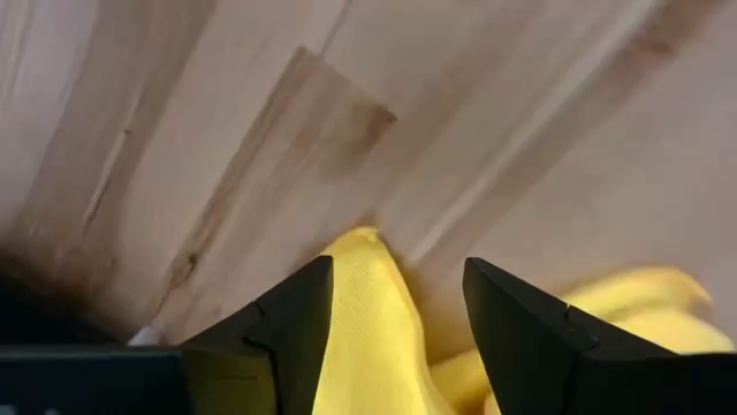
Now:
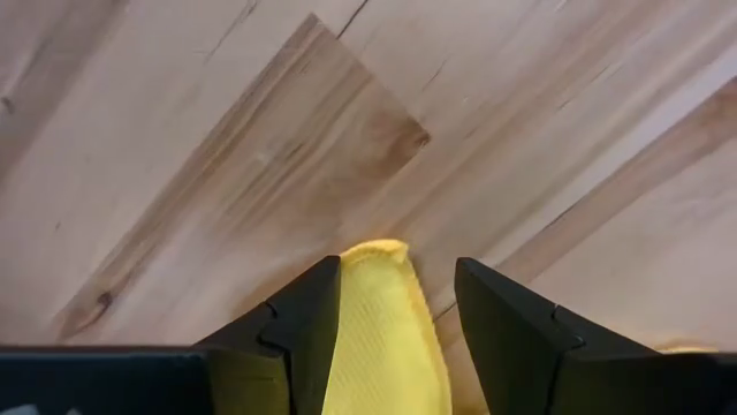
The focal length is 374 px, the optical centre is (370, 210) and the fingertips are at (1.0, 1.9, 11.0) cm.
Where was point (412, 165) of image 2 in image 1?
[385, 139]
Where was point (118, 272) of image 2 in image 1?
[199, 239]
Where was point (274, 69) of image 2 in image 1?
[281, 86]
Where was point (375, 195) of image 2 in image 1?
[362, 165]
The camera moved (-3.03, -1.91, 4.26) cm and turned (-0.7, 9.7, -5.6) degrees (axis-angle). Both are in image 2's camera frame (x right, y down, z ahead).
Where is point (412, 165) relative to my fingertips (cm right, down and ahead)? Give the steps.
In image 1: (385, 139)
Lens distortion: small
With the camera's turn undone = (385, 139) rotated by (0.7, -9.7, 5.6) degrees = (329, 133)
Shift in x = 329 − 412 = -83 px
Pixels from centre = 329 − 370 = -41 px
Depth = (focal length × move right − pixels from centre × move ahead) ÷ shift = (374 × (-3.03) − (-41) × 4.26) ÷ (-83) = (-1133.22 − (-174.66)) ÷ (-83) = -958.56 ÷ (-83) = 11.5 cm
Right of the camera = (x − centre x) × depth ÷ focal length = (412 − 370) × 11.5 ÷ 374 = 1.3 cm
Down from the camera = (y − centre y) × depth ÷ focal length = (165 − 210) × 11.5 ÷ 374 = -1.4 cm
Offset = (right, down, depth) − fingertips = (1.3, -1.4, 11.5) − (1.0, 1.9, 11.0) = (0.3, -3.3, 0.5) cm
Between the fingers? no
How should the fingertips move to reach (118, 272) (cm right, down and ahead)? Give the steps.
In image 1: (199, 239)
Lens distortion: small
With the camera's turn undone = (199, 239) rotated by (0.7, -9.7, 5.6) degrees = (113, 215)
Shift in y = 215 − 272 = -57 px
Pixels from centre = 215 − 210 = 5 px
Depth = (focal length × move down − pixels from centre × move ahead) ÷ shift = (374 × (-1.91) − 5 × 4.26) ÷ (-57) = (-714.34 − 21.3) ÷ (-57) = -735.64 ÷ (-57) = 12.9 cm
Right of the camera = (x − centre x) × depth ÷ focal length = (118 − 370) × 12.9 ÷ 374 = -8.7 cm
Down from the camera = (y − centre y) × depth ÷ focal length = (272 − 210) × 12.9 ÷ 374 = 2.1 cm
Offset = (right, down, depth) − fingertips = (-8.7, 2.1, 12.9) − (1.0, 1.9, 11.0) = (-9.7, 0.2, 1.9) cm
Between the fingers? no
